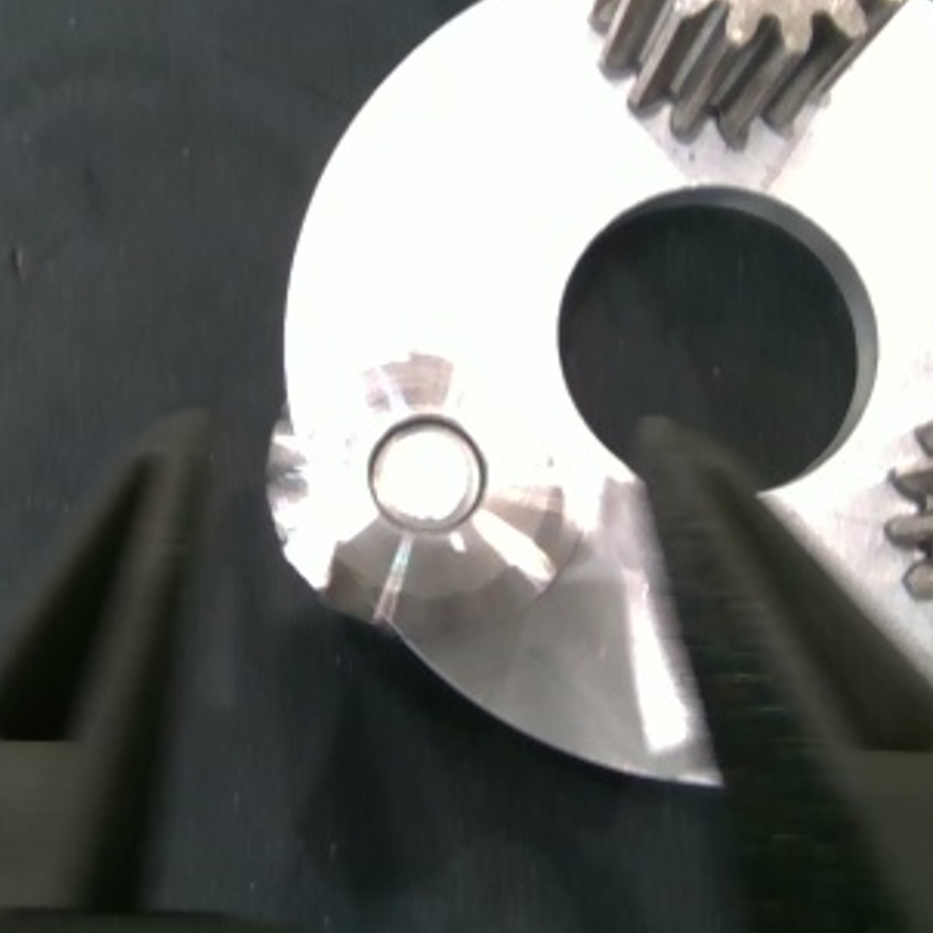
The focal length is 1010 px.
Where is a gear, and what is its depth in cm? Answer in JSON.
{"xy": [746, 1], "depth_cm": 14.0}
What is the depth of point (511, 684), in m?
0.160
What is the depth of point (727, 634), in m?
0.098
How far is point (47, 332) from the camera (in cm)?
17.6
